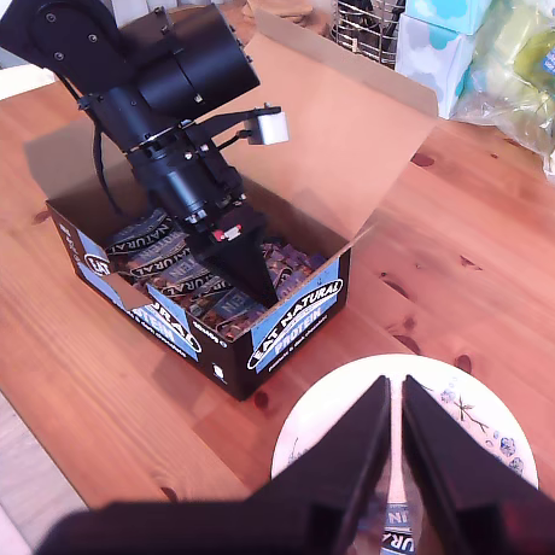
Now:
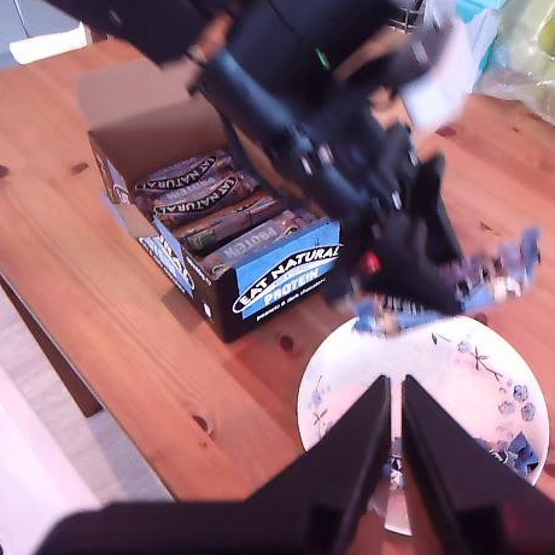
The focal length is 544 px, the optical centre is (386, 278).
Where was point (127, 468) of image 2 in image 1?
hidden
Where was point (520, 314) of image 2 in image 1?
[505, 355]
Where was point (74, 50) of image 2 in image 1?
[38, 89]
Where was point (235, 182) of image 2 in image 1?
hidden
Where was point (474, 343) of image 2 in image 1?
[458, 392]
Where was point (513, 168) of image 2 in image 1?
[493, 197]
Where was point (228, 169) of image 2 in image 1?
hidden
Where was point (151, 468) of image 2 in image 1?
hidden
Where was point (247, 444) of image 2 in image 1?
hidden
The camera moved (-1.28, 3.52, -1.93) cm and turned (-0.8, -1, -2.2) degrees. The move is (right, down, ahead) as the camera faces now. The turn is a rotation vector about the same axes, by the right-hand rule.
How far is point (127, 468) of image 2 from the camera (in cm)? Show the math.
Match in image 1: hidden, so can't triangulate
Depth: about 114.6 cm
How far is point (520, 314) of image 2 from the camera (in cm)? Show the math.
Match in image 1: (505, 355)
Lens distortion: small
Corrected for the turn = (505, 355) rotated by (0.8, 1, 2.2) degrees = (512, 352)
Parallax in y = 352 - 314 = 38 px
Pixels from centre = 352 - 278 = 74 px
Depth = (focal length * move down - pixels from centre * move ahead) / parallax = (544 * 3.52 - 74 * (-1.93)) / 38 = (1914.88 - (-142.82)) / 38 = 2057.7 / 38 = 54.1 cm
